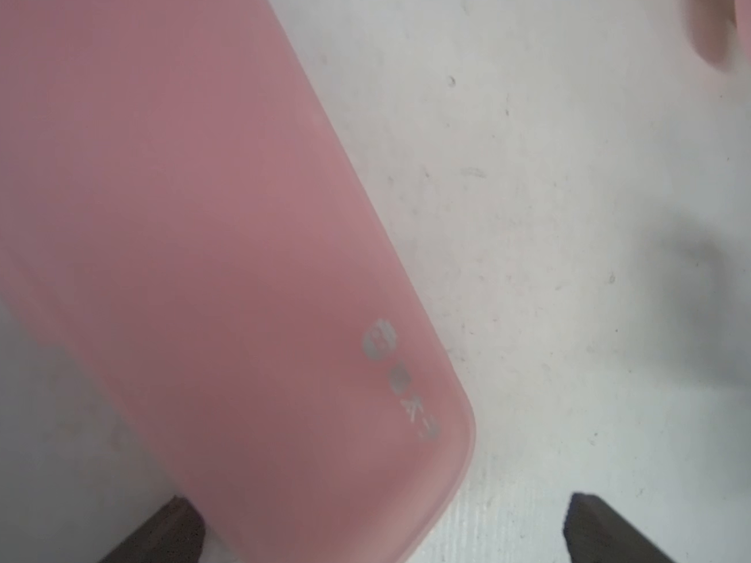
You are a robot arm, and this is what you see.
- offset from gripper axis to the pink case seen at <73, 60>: left 7 cm and up 9 cm
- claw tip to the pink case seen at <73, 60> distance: 12 cm
